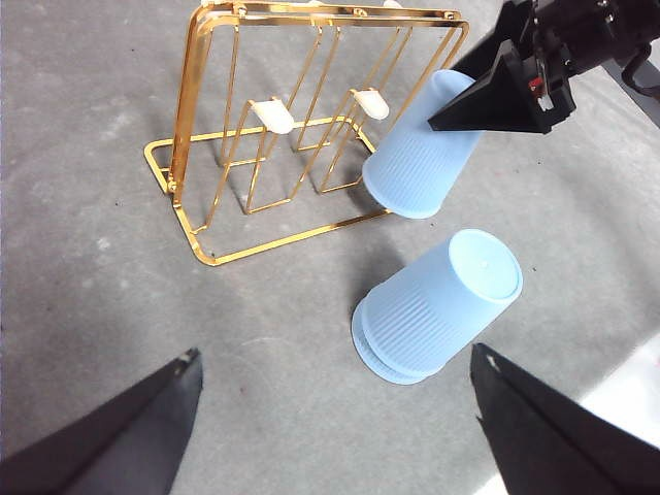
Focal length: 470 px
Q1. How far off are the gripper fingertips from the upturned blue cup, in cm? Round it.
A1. 29 centimetres

